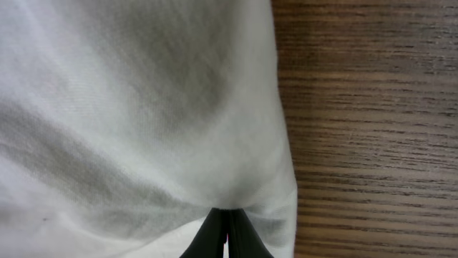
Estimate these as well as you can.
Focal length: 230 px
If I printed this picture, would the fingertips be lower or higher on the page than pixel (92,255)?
The fingertips are higher in the picture.
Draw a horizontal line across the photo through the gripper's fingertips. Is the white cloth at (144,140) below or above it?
The white cloth at (144,140) appears above the gripper's fingertips in the photo.
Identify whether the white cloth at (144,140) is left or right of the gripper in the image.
Left!
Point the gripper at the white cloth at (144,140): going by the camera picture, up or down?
I'd say up.
